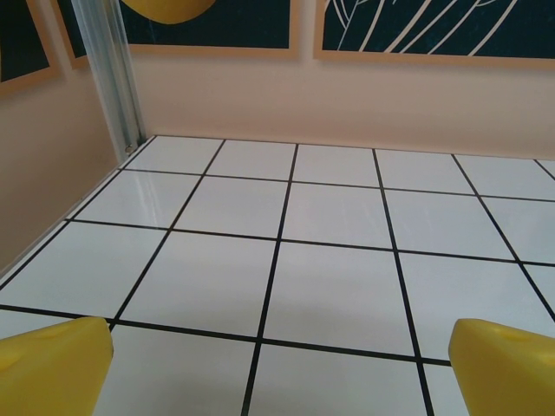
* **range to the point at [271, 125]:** 19 in
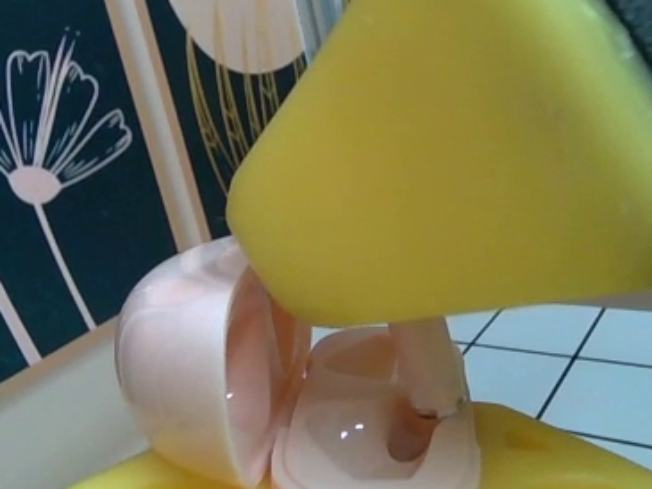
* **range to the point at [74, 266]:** 24 in
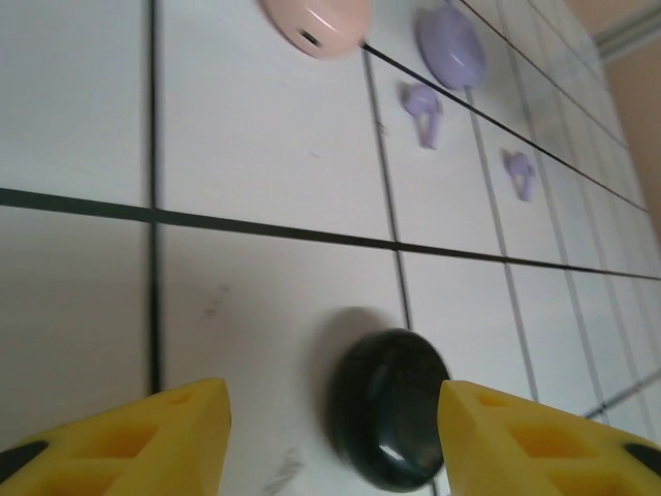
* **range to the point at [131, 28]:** 5 in
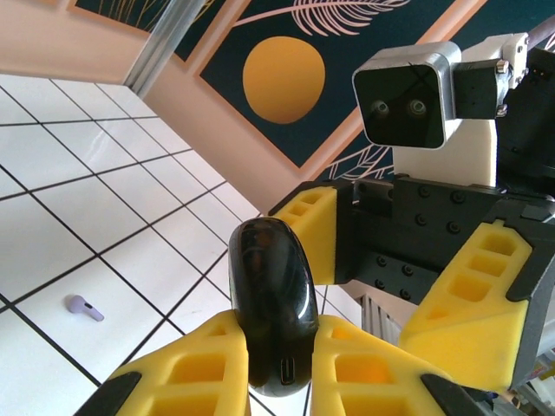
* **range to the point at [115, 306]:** 13 in
